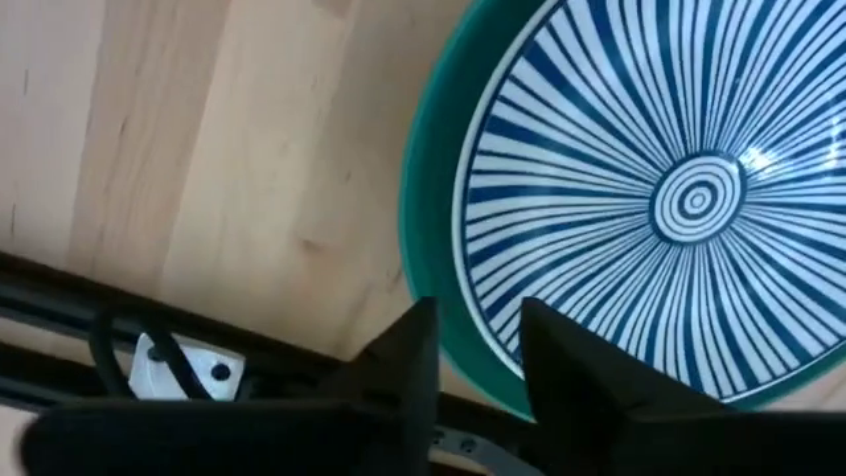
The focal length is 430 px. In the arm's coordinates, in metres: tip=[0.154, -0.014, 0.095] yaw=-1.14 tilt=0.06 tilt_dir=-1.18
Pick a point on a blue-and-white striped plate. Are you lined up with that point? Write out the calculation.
Blue-and-white striped plate: at (651, 204)
Going straight down, the gripper lands at: (442, 234)
Gap right in the picture ≈ 0.096 m
Gap up in the picture ≈ 0.005 m
Picture right, in the arm's axes = (cos(yaw), sin(yaw)) = (cos(-1.14), sin(-1.14)) = (0.418, -0.909)
Picture up, in the arm's axes = (-sin(yaw), cos(yaw)) = (0.909, 0.418)
Move = gap right × picture right + gap up × picture up = 0.096 × (0.418, -0.909) + 0.005 × (0.909, 0.418) = (0.045, -0.085) m
New position = tip + move = (0.154, -0.014) + (0.045, -0.085) = (0.199, -0.099) m
Distance to move = √(0.045² + (-0.085)²) = 0.096 m
Lined up (within 0.02 m)? 0.096 ≥ 0.02, so no
